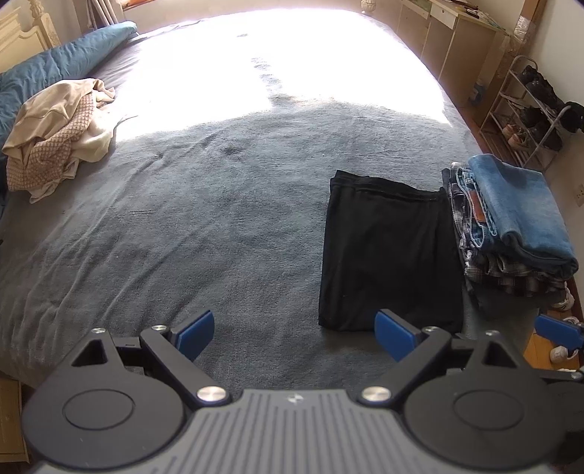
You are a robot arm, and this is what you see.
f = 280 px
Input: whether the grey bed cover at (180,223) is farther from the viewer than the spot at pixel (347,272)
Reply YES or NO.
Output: YES
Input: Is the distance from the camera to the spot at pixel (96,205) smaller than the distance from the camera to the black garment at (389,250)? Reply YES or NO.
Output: NO
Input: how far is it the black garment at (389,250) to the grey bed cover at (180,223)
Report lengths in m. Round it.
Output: 0.37 meters
